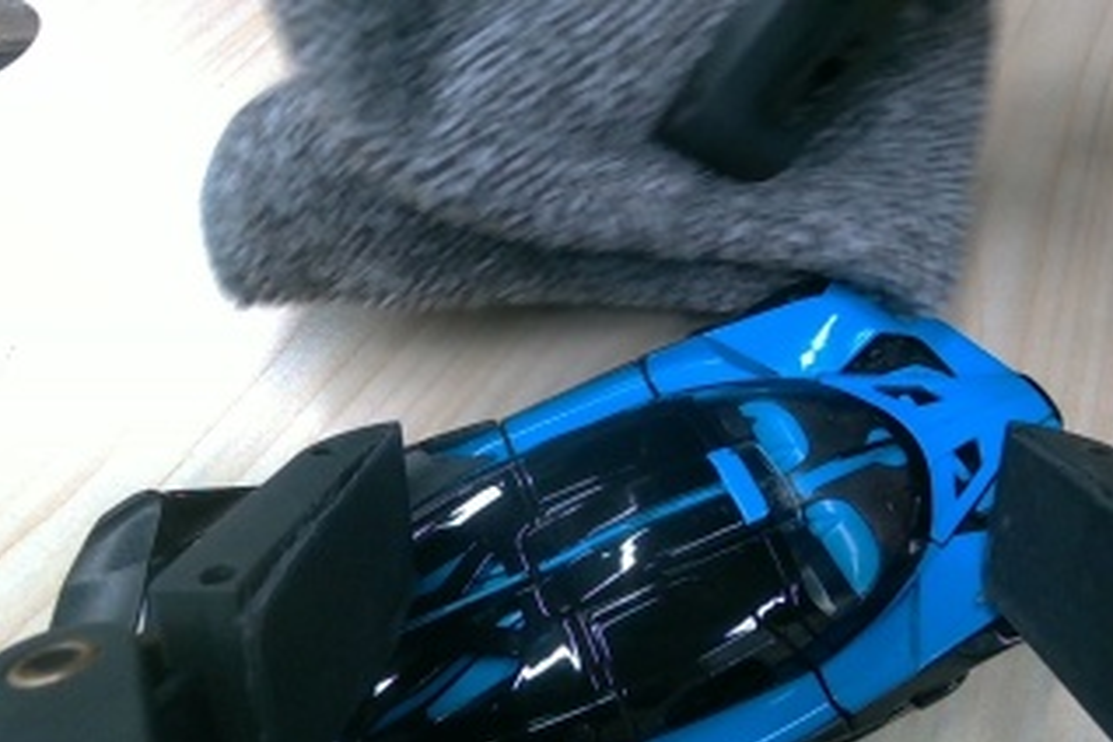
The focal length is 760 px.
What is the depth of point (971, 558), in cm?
9.8
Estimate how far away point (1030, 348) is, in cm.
15.5
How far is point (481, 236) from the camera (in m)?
0.132
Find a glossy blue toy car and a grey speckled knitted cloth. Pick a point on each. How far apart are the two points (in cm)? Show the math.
Glossy blue toy car: at (701, 537), depth ≈ 9.3 cm
Grey speckled knitted cloth: at (442, 173), depth ≈ 11.6 cm
Difference in the image plane ≈ 6.4 cm
Depth difference = 11.6 - 9.3 = 2.3 cm
Distance = √(difference in the image plane² + depth difference²) = √(6.4² + 2.3²) = 6.8 cm
